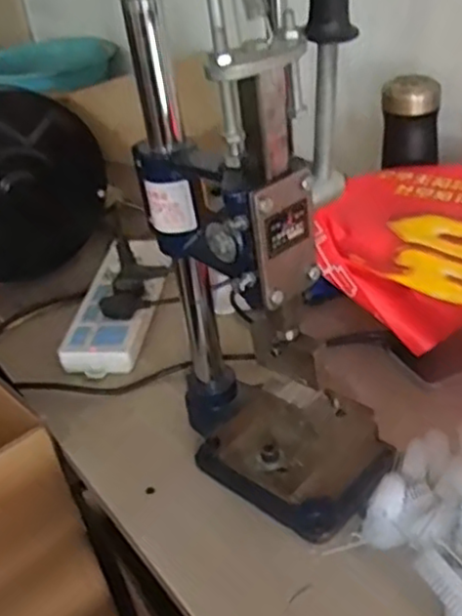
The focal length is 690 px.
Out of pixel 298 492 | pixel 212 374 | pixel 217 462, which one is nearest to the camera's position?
pixel 298 492

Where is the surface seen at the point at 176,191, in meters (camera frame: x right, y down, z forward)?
(-0.040, -0.087, 0.518)

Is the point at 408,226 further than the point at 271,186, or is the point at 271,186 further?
the point at 408,226

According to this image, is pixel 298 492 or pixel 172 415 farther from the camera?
pixel 172 415

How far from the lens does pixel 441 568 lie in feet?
1.52

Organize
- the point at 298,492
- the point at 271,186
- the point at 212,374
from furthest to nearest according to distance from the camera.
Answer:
the point at 212,374
the point at 298,492
the point at 271,186

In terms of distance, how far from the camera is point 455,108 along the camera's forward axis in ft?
2.78

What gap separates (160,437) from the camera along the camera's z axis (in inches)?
26.11

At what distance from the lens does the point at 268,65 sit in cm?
40.0

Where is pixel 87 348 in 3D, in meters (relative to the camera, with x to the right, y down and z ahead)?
(-0.154, 0.043, 0.759)

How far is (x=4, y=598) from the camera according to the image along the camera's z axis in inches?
27.00

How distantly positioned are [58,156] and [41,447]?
0.39 meters

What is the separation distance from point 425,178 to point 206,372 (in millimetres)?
353

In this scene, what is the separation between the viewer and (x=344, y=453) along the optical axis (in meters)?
0.56

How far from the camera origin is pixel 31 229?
0.89m

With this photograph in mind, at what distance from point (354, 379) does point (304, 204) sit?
31.3 cm

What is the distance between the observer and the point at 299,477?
1.780 ft

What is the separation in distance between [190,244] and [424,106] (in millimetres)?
421

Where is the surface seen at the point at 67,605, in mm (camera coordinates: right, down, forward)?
(-170, 312, 737)

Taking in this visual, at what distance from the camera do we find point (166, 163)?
19.94 inches

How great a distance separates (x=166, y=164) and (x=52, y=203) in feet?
1.40

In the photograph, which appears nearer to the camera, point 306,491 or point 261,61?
point 261,61

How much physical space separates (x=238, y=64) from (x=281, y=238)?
118 mm
